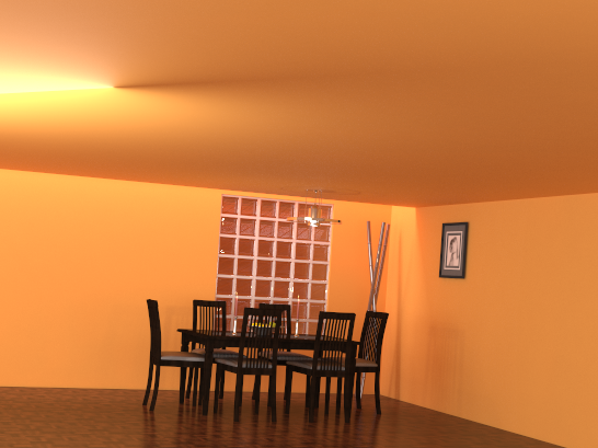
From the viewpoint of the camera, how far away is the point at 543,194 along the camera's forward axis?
6928mm

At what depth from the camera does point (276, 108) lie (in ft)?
13.2

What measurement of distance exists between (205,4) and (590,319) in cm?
472

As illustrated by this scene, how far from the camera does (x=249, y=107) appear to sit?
13.3 feet

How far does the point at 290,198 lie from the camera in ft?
28.5

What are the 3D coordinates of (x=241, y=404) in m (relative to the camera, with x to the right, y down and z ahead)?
(-0.45, 1.41, 7.50)

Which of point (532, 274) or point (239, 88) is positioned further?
point (532, 274)

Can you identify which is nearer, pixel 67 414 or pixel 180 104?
pixel 180 104

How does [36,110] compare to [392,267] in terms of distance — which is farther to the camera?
[392,267]

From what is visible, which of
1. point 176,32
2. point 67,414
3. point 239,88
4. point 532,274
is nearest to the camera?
point 176,32

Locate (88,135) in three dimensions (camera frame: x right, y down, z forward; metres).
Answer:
(-1.12, -0.47, 5.13)

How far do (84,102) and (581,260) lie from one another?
3.90 metres

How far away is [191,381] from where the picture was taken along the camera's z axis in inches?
304

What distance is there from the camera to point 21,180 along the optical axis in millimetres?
7743

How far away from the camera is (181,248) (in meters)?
8.27

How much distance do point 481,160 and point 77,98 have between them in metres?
2.30

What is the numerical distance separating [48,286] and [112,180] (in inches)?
40.6

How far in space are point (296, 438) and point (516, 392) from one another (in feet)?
6.26

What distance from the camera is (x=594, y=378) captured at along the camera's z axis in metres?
6.48

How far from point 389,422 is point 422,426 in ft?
0.82

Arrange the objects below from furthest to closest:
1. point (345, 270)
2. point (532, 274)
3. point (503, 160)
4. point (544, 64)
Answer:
1. point (345, 270)
2. point (532, 274)
3. point (503, 160)
4. point (544, 64)

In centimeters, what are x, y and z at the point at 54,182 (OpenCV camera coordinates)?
(-200, -34, 785)

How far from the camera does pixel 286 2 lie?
2.49 metres
